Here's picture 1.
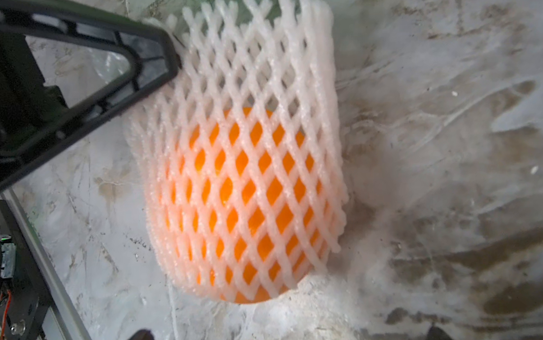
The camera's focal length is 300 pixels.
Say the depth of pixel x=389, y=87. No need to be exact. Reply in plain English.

Around 142 mm.

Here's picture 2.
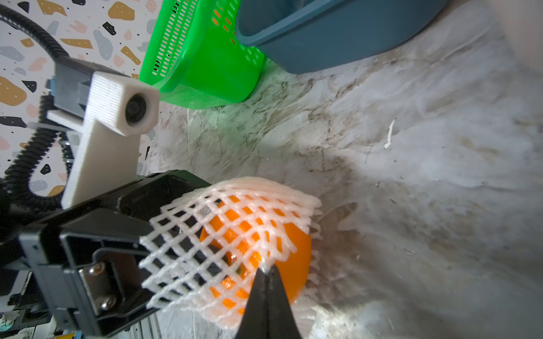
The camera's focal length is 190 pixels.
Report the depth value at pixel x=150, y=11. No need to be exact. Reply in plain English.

It's 552 mm away.

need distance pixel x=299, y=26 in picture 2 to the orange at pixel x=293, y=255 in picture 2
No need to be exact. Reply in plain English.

Looks like 135 mm.

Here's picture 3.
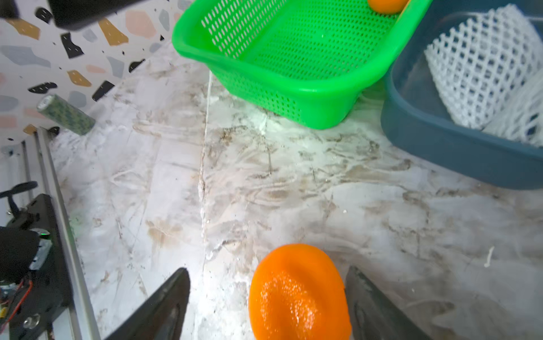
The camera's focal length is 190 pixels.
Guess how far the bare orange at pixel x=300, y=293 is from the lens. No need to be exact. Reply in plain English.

Around 131 mm.

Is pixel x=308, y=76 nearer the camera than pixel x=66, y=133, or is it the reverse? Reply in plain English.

Looks like pixel x=308, y=76.

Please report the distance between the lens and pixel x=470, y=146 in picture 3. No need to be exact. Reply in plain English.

146 mm.

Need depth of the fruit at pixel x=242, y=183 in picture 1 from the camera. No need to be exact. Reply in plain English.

About 111 mm.

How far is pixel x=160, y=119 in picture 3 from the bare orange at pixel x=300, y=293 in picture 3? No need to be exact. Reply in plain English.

About 329 mm apart.

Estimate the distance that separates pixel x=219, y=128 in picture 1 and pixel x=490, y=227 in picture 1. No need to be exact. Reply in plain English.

Straight line: 109 mm.

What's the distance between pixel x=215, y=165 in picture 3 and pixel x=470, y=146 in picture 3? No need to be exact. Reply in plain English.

I'd say 254 mm.

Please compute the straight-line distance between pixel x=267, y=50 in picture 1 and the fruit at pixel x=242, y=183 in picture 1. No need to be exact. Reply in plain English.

Straight line: 45 mm.

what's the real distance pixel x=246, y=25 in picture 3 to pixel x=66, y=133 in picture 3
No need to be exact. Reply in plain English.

My estimate is 417 mm.

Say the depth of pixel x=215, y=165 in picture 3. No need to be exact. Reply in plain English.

Depth: 259 mm.

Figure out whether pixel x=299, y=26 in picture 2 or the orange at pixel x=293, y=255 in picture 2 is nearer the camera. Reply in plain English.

The orange at pixel x=293, y=255 in picture 2 is in front.

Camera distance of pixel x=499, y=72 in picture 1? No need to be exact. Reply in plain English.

That's 117 mm.

